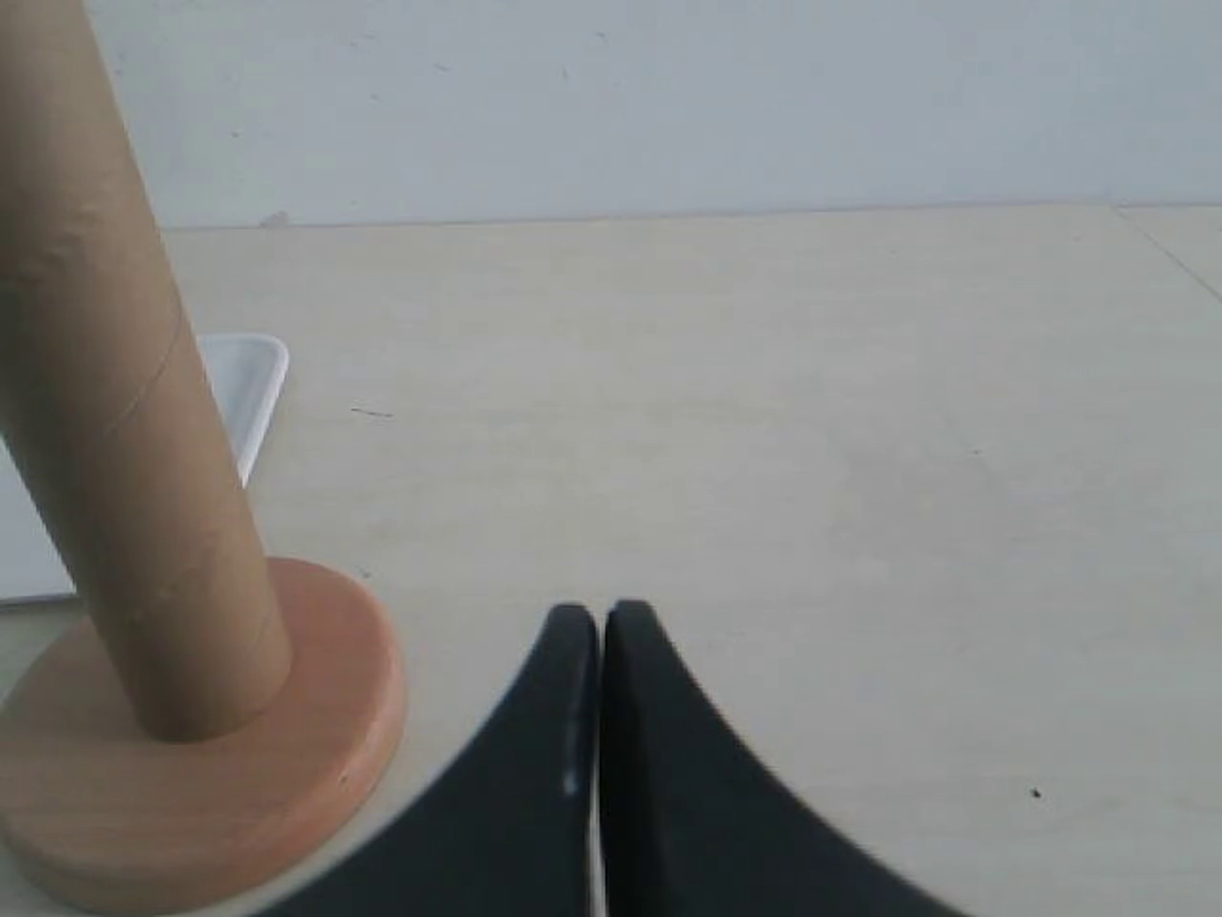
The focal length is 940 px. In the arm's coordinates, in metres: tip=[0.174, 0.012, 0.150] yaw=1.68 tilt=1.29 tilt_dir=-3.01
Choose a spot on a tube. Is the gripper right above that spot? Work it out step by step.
Tube: pixel (125, 383)
Where the gripper would land: below the picture
Offset right in the picture ≈ -0.118 m
Offset up in the picture ≈ 0.111 m
Picture right, in the arm's axes = (cos(yaw), sin(yaw)) = (cos(1.68), sin(1.68)) = (-0.109, 0.994)
Picture up, in the arm's axes = (-sin(yaw), cos(yaw)) = (-0.994, -0.109)
Move = offset right × picture right + offset up × picture up = -0.118 × (-0.109, 0.994) + 0.111 × (-0.994, -0.109) = (-0.097, -0.129) m
Goal = tip + move = (0.174, 0.012) + (-0.097, -0.129) = (0.077, -0.117) m
Distance to move = √((-0.097)² + (-0.129)²) = 0.161 m
Lined up (within 0.02 m)? 0.161 ≥ 0.02, so no
